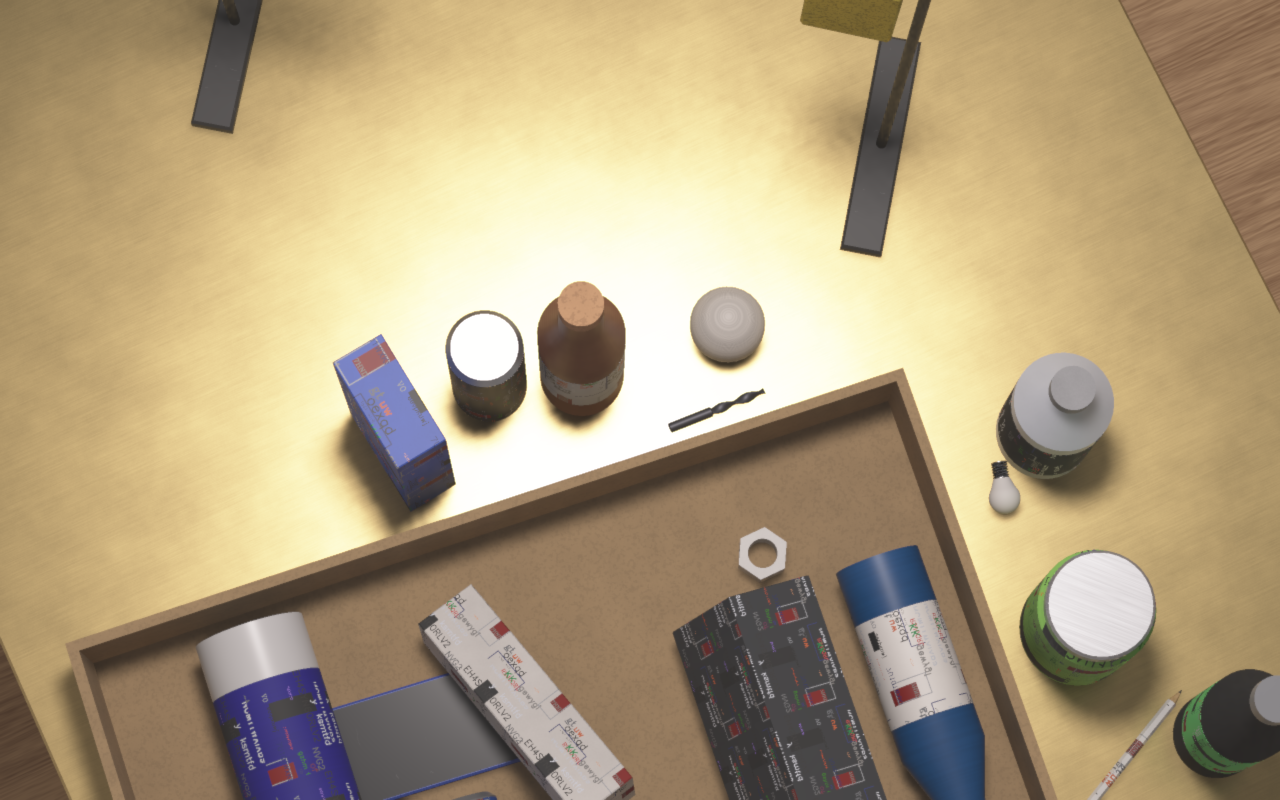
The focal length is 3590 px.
How far away does the bulb at (1003, 490) sit from the point where this was shot?
Answer:
2.50 metres.
how far apart the surface at (892, 782) and the bulb at (1003, 490)
Answer:
0.22 metres.
How far is the bottle at (1054, 415) located from the surface at (277, 758)?
Answer:
0.57 metres.
Say whether the bottle at (1054, 415) is located less than 2 metres from the camera that shot this. Answer yes or no.
Answer:
No.
What's the depth of the phone at (418, 739) in this frame?
Answer:
2.48 metres.
